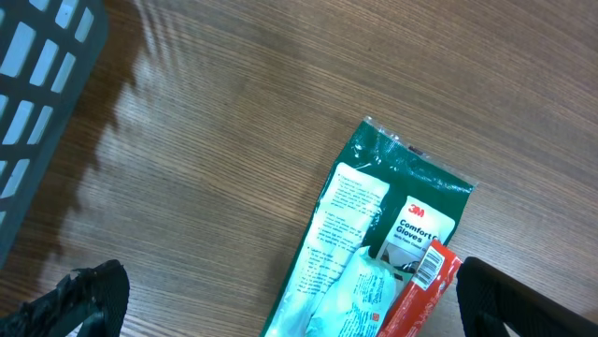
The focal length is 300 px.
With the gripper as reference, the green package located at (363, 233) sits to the right.
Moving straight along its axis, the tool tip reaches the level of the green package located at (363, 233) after 14.6 centimetres.
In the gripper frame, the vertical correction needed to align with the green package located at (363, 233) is 9.7 centimetres down.
